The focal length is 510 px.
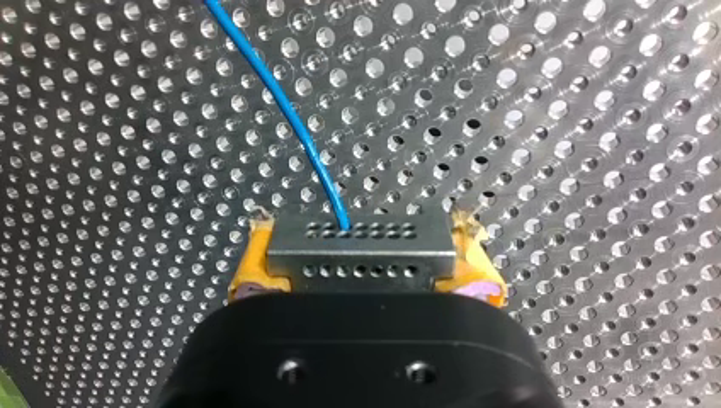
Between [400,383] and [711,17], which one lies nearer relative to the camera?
[400,383]

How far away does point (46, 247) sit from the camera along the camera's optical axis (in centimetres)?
38.0

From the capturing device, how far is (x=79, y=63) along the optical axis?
296mm

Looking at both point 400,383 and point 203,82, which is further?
point 203,82

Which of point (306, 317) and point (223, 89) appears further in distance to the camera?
point (223, 89)

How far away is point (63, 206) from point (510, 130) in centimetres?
30.1

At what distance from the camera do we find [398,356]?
0.253 feet

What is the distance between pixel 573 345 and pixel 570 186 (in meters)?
0.104

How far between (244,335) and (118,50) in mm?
258

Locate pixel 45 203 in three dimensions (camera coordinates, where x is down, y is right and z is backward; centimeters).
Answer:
(-0.4, -22.0, -35.8)

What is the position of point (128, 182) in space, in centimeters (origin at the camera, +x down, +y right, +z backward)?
(-1.7, -14.8, -32.9)

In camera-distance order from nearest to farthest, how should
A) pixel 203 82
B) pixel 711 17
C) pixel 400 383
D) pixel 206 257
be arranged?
pixel 400 383, pixel 711 17, pixel 203 82, pixel 206 257

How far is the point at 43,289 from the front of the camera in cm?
40.5

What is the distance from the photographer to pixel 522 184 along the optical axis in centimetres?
26.1

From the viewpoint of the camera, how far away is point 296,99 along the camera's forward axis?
27.1 centimetres

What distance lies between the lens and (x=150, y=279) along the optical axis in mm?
367

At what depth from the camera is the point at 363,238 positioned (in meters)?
0.121

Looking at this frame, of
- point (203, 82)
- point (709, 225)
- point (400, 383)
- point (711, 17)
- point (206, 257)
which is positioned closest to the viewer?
point (400, 383)

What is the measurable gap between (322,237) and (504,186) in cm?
16.6

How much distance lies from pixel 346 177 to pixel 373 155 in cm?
2.2

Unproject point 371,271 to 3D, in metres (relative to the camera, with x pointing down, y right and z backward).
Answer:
(0.014, 0.003, -0.118)

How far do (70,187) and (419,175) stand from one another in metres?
0.237

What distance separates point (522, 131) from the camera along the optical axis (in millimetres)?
249
